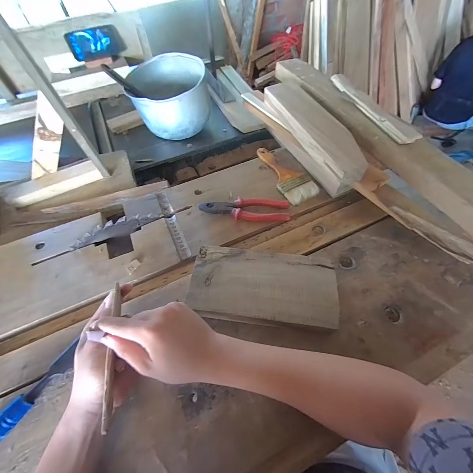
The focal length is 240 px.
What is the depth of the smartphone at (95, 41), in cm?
86.3
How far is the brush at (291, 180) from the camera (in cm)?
53.1
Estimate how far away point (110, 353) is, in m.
0.274
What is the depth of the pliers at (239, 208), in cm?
46.5
